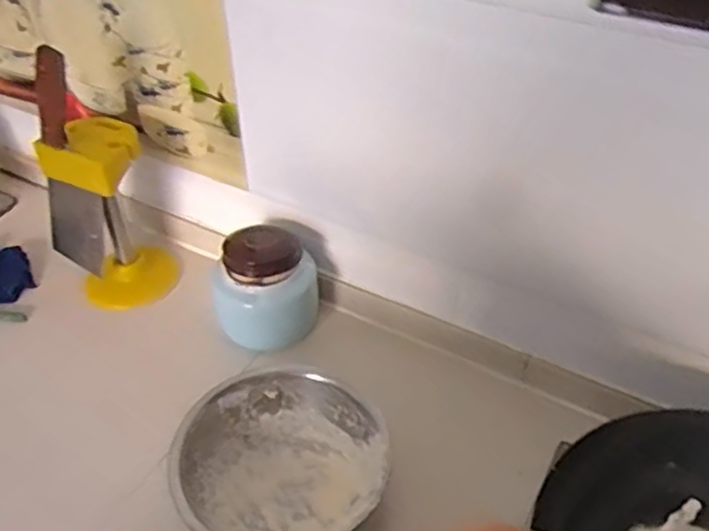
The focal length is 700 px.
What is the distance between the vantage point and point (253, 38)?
2.446 ft

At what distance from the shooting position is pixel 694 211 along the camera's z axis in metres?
0.678

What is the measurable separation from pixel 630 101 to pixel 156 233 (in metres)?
0.688

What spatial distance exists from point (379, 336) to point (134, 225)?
0.398m

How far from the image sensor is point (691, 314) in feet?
2.294

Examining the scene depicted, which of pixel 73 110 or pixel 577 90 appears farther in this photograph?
pixel 73 110

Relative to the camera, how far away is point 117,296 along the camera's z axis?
0.971m

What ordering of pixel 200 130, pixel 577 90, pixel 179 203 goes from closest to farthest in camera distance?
pixel 577 90 → pixel 200 130 → pixel 179 203

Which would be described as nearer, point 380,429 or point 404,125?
point 380,429

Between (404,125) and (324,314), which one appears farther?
(324,314)

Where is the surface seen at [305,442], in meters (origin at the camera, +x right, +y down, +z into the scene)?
(-0.054, 0.196, 0.770)

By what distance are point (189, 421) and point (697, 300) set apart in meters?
0.530

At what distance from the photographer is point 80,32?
88.7cm

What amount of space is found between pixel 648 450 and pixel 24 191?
103.4 cm

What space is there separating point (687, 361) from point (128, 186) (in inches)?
31.03

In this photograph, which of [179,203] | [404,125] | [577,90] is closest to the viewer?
[577,90]

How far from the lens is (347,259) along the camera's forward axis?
2.940ft

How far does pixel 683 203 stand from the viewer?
68.3 cm

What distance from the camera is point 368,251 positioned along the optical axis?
884 millimetres

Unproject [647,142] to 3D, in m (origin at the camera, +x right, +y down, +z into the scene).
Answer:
(0.288, -0.121, 0.683)

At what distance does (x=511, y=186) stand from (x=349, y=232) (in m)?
0.213

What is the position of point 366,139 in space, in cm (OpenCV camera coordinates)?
(1.4, -14.6, 80.3)

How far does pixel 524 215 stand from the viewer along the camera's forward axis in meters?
0.785
